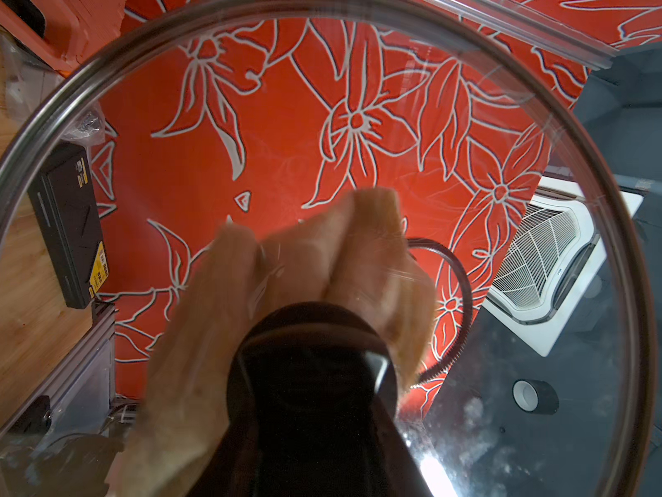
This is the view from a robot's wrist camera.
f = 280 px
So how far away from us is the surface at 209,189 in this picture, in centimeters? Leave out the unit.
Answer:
56.5
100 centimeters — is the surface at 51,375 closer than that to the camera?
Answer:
Yes
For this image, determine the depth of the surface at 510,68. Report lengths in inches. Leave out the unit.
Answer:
4.8
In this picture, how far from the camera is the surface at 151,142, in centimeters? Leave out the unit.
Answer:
51.7
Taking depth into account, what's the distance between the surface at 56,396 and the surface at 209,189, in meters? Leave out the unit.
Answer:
0.434
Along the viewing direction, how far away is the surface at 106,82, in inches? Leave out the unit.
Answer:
4.7
